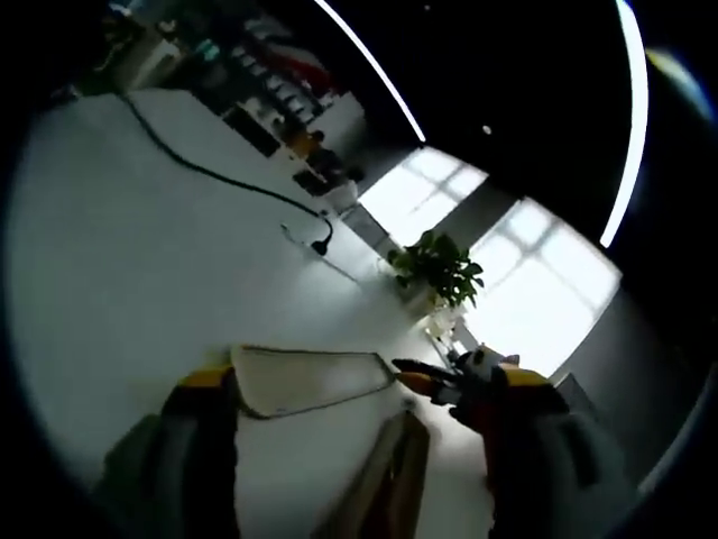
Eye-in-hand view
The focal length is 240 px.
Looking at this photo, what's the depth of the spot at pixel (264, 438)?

10.3 centimetres

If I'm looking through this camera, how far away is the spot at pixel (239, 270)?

21.3 centimetres

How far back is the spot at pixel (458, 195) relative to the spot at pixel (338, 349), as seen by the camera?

299.0 centimetres

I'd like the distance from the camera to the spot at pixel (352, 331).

33.5 centimetres

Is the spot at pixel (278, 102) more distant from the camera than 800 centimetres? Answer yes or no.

No

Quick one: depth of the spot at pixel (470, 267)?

95.0 centimetres

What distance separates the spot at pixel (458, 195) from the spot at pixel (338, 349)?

351.1 centimetres

